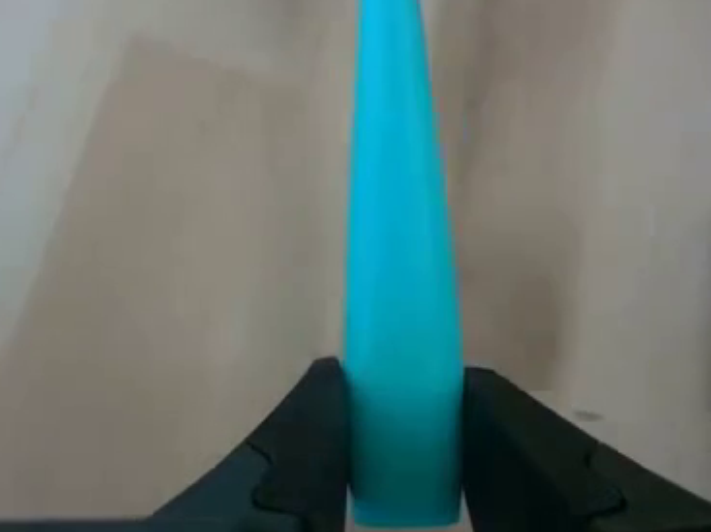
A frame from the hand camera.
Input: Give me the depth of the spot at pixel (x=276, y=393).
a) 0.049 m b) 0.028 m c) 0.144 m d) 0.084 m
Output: c
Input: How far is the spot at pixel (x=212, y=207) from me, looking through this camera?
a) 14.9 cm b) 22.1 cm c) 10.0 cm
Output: a
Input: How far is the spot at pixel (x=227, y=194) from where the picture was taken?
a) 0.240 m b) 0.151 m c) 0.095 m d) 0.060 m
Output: b
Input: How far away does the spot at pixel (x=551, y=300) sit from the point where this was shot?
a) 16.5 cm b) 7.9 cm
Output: a
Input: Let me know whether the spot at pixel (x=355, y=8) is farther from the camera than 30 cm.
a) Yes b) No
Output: b
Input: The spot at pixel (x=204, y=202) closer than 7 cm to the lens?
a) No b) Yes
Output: a
